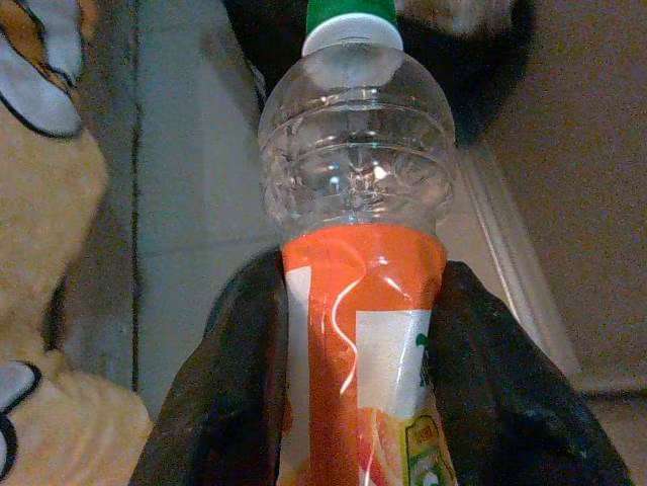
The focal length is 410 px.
**Question:** Which one's further back, the spot at pixel (59, 271) or the spot at pixel (332, 97)?
**Answer:** the spot at pixel (59, 271)

**Question:** What's the camera's distance to the spot at pixel (389, 368)?
**Answer:** 0.078 meters

**Question:** Work out how far the spot at pixel (519, 349) is from the camera's viewpoint.
**Answer:** 0.067 meters

**Question:** Which is closer to the camera if you compare the spot at pixel (442, 38) and the spot at pixel (234, 393)?
**Answer:** the spot at pixel (234, 393)

